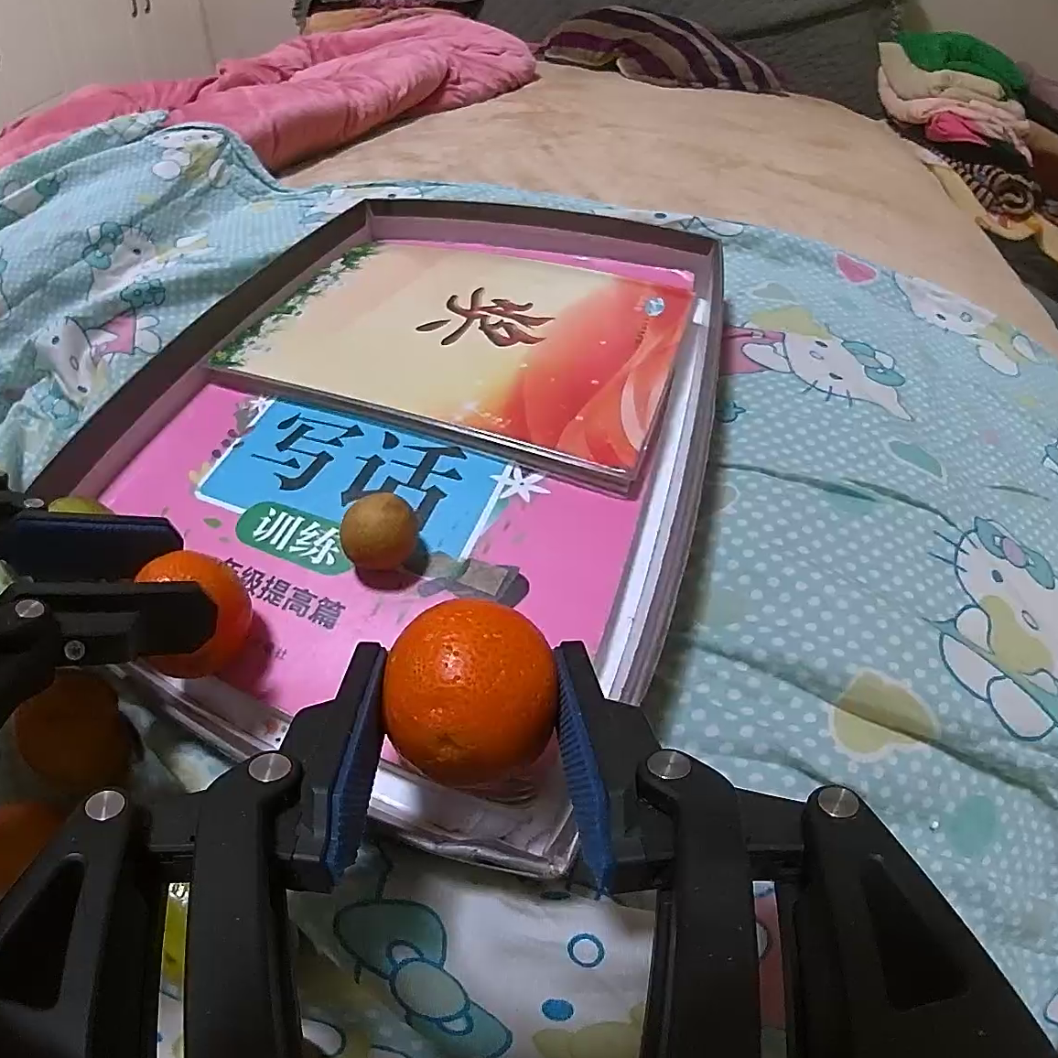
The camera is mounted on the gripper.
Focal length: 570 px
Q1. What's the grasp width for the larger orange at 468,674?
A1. ~0.033 m

